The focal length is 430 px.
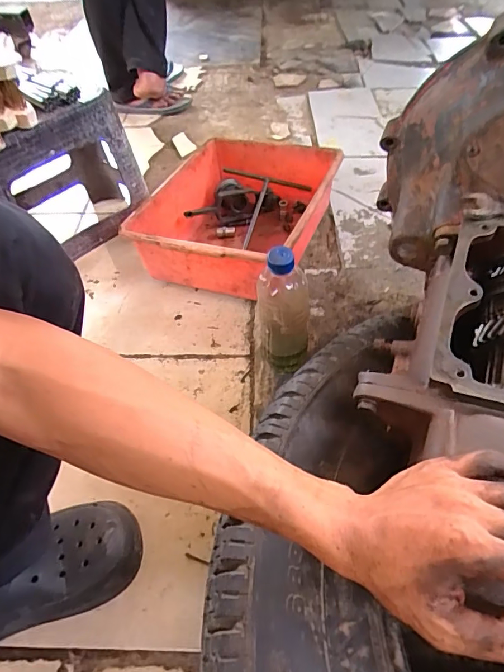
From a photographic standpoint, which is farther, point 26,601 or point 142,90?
point 142,90

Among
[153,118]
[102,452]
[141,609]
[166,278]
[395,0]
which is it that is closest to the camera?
[102,452]

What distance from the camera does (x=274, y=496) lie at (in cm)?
27.4

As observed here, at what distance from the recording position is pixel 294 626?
1.054ft

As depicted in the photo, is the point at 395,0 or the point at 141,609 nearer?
the point at 141,609

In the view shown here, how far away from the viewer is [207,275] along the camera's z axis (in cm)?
73.2

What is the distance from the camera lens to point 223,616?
0.335m

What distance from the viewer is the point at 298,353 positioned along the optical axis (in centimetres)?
62.7

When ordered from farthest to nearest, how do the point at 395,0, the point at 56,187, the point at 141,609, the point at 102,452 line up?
the point at 395,0
the point at 56,187
the point at 141,609
the point at 102,452

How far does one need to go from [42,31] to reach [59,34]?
0.073 metres

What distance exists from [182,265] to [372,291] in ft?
1.129

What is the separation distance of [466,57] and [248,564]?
21.31 inches

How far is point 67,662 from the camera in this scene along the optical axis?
0.485m

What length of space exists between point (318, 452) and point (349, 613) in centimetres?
13.2

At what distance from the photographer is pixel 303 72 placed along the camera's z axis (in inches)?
54.63

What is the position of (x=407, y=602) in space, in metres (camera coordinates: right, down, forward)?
(0.090, 0.155, 0.252)

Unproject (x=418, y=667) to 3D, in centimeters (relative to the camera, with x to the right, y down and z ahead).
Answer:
(17.7, 35.2, 46.2)

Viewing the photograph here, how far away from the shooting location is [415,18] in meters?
1.736

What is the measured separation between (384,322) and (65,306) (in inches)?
14.62

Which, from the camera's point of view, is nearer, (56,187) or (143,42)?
(56,187)

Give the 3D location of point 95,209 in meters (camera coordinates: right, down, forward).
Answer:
(-0.374, -0.302, 1.011)

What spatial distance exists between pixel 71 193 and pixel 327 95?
0.839 meters

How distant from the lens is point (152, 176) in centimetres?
111.7
